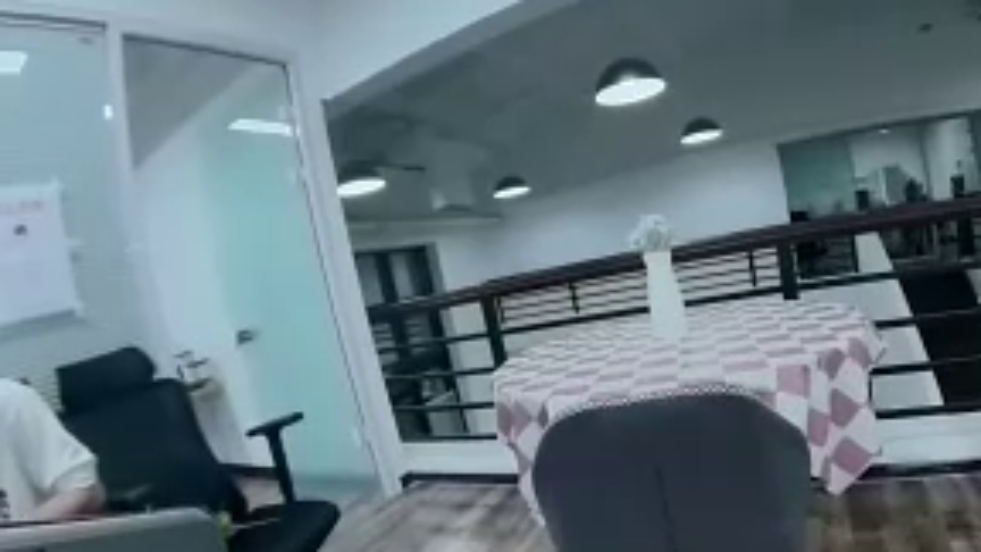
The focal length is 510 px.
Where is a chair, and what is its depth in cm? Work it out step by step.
Pixel: (669, 495)
Edge pixels: (537, 492), (805, 515)
Size in pixels = sqrt((805 - 537)^2 + (515 - 492)^2) = 269 px
True size: about 40.7 cm
Depth = focal length * true size / size in pixels = 510 * 40.7 / 269 = 77.2 cm
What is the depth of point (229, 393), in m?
3.009
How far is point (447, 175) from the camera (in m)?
6.053
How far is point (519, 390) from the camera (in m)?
1.150
